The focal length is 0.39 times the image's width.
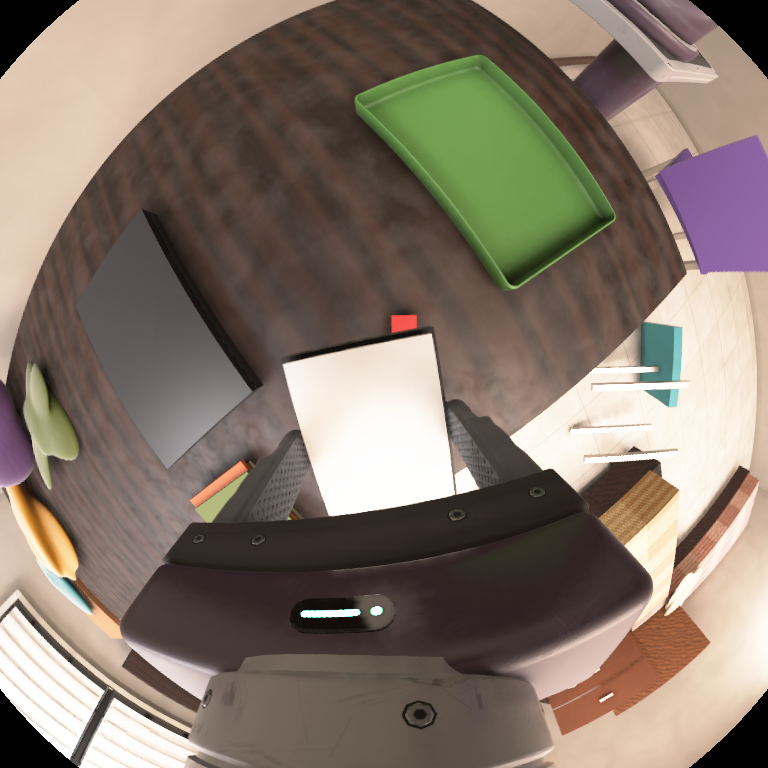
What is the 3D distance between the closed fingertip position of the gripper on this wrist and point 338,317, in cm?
15.7

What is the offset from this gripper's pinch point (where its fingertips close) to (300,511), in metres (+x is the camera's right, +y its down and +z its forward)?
(-0.103, 0.134, 0.165)

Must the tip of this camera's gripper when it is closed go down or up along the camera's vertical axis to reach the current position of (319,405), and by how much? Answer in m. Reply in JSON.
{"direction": "up", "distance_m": 0.019}

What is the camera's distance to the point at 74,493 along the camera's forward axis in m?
0.355

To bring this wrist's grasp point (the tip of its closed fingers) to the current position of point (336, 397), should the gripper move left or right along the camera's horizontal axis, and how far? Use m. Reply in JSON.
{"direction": "left", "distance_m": 0.022}

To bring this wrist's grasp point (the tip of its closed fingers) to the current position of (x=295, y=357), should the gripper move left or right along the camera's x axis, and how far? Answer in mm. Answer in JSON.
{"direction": "left", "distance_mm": 46}

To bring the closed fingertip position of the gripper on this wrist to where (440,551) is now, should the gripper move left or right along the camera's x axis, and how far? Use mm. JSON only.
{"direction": "right", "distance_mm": 16}

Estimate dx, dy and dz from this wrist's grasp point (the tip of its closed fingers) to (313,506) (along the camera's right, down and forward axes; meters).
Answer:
(-0.085, 0.125, 0.163)

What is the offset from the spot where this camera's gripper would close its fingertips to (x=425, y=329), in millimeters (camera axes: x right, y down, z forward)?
(28, -61, -20)

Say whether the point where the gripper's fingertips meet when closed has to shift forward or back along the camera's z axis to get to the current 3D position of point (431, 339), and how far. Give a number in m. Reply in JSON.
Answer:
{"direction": "back", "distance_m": 0.026}

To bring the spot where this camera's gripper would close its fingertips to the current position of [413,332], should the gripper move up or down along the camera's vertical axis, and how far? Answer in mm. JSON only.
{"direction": "up", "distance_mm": 60}

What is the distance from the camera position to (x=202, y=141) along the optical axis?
0.240 metres

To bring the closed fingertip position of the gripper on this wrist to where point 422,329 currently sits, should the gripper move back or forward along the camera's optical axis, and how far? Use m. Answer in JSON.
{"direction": "back", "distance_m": 0.020}

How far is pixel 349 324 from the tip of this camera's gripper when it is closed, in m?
0.152

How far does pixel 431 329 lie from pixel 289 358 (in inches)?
3.27

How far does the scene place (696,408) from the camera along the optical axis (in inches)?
46.70

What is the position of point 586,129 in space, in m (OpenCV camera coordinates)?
(0.291, -0.365, 0.238)

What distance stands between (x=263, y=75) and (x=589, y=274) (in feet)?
1.675

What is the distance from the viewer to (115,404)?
0.313 metres

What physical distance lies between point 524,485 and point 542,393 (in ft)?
0.973
